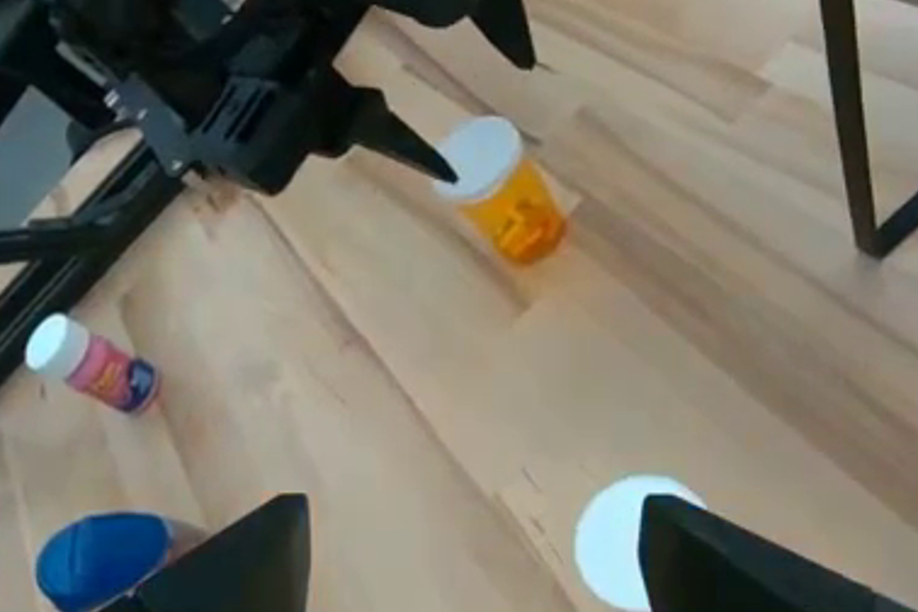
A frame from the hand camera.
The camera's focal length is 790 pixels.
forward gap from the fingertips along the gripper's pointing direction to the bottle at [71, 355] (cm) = 36
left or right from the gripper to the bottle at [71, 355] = left
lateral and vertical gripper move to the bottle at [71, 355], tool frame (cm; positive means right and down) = (-22, 9)
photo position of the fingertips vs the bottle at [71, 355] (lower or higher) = lower
